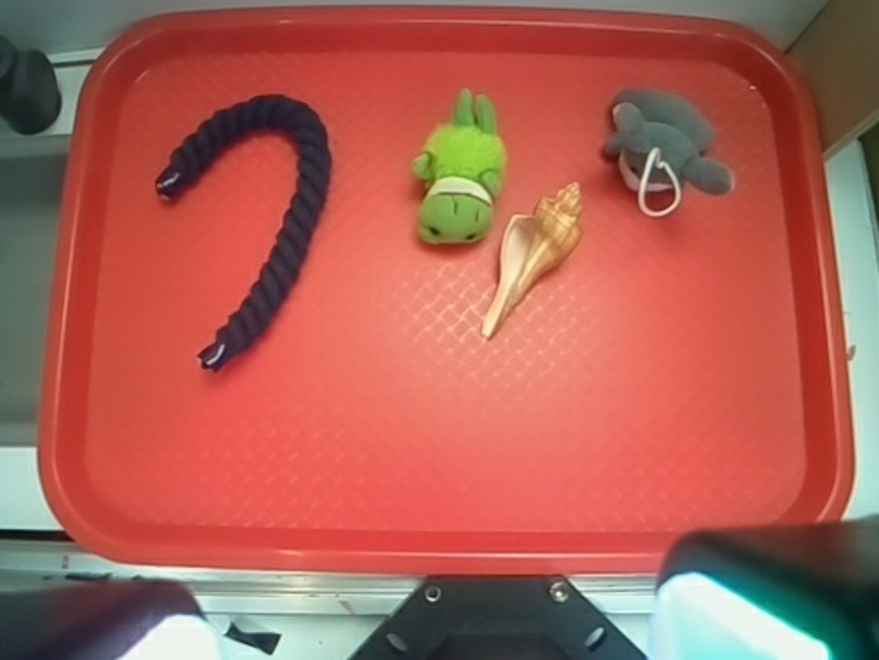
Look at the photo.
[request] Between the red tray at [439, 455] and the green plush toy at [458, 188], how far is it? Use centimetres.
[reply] My estimate is 13.9 centimetres.
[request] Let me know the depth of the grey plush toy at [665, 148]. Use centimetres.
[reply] 29.0 centimetres or so.
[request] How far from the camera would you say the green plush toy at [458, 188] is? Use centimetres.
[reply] Estimated at 29.6 centimetres.
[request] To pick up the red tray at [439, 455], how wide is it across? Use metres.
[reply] I'd estimate 0.422 metres.
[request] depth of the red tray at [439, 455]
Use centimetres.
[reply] 30.3 centimetres, roughly.
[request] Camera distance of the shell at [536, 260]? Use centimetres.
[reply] Looks like 30.2 centimetres.
